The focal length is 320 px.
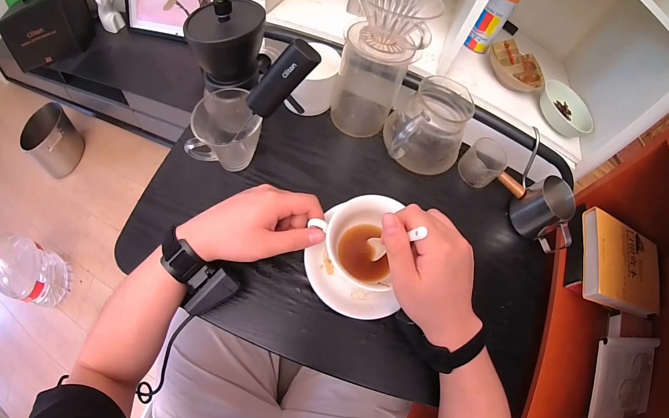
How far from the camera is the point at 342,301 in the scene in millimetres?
356

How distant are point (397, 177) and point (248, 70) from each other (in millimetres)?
253

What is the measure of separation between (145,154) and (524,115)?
1244 mm

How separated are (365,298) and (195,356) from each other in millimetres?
288

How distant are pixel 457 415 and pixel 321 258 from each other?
0.24 meters

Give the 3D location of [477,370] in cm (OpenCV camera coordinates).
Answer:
(14.4, 16.3, 27.5)

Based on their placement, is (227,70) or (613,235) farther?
(613,235)

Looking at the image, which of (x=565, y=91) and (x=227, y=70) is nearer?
(x=227, y=70)

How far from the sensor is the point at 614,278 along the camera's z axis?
407 mm

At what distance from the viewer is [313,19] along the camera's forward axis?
0.53m

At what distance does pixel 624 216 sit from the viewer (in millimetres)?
467

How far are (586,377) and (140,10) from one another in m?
1.88

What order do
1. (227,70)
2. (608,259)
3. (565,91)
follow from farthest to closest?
(565,91) > (608,259) > (227,70)

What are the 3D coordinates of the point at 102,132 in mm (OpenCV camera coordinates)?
(-1028, -346, 1131)

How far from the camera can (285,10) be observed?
1.774 ft

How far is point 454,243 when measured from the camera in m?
0.27

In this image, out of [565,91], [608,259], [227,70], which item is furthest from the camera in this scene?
[565,91]

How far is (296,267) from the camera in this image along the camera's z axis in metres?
0.38

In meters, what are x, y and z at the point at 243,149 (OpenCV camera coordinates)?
(-0.118, -0.077, 0.404)

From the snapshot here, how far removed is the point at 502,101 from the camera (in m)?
0.53

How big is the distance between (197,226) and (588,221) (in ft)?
2.12

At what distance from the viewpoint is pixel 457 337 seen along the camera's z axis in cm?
27.2
